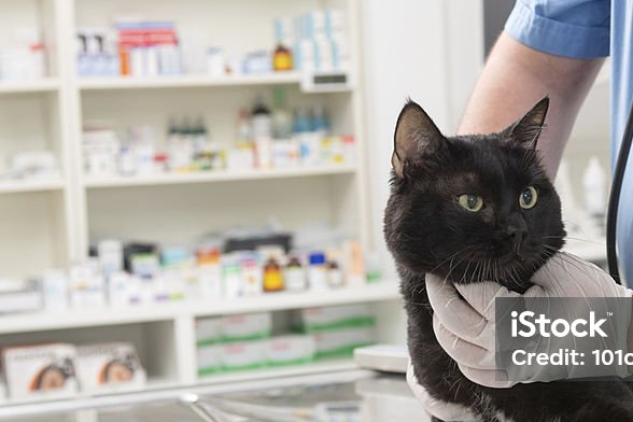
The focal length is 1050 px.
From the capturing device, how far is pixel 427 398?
3.03 feet

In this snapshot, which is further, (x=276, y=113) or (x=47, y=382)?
(x=276, y=113)

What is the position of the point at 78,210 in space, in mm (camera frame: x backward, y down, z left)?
(-3425, -1, 762)

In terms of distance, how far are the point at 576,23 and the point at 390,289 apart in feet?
7.50

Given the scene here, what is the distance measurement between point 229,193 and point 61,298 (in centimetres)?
83

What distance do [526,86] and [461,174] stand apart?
0.42 m

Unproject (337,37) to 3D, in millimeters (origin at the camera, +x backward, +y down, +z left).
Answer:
(-3684, -609, -74)

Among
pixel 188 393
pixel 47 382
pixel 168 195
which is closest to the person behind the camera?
pixel 188 393

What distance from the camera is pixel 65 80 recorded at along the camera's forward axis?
11.2ft

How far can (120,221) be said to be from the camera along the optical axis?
377 centimetres

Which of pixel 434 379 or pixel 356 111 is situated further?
pixel 356 111

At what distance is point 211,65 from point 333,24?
1.49 feet

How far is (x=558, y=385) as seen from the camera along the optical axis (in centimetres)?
86

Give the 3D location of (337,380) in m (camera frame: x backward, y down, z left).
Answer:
(-1.50, 0.24, -0.03)

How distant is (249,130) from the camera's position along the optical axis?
3774 millimetres

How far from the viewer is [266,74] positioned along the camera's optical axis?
11.8ft

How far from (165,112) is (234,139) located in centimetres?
27

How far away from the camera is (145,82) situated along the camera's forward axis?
3454 millimetres

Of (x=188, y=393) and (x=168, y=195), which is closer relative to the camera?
(x=188, y=393)

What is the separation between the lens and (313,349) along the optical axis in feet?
11.8

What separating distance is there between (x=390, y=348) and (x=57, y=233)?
2.31m

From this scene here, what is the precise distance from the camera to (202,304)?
3.34 metres

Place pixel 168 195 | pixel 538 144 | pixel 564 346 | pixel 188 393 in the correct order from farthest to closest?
1. pixel 168 195
2. pixel 188 393
3. pixel 538 144
4. pixel 564 346
